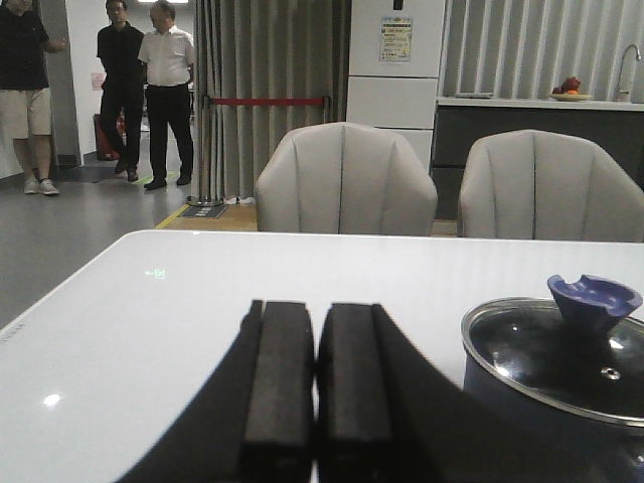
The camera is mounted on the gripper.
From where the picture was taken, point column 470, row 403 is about 7.7 cm away.
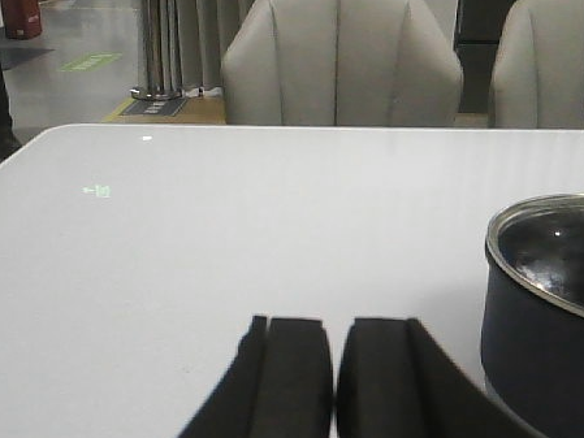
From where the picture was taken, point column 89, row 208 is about 63.8 cm away.
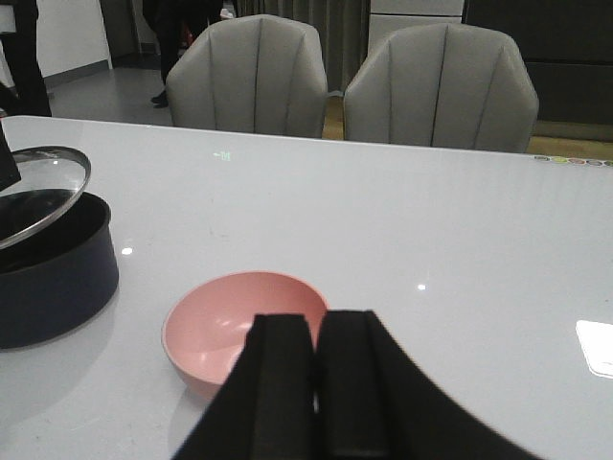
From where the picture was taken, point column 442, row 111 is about 124.3 cm away.
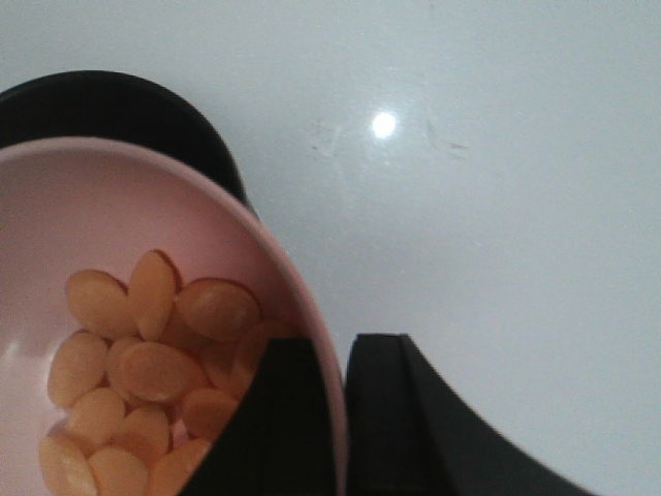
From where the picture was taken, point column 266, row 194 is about 32.2 cm away.
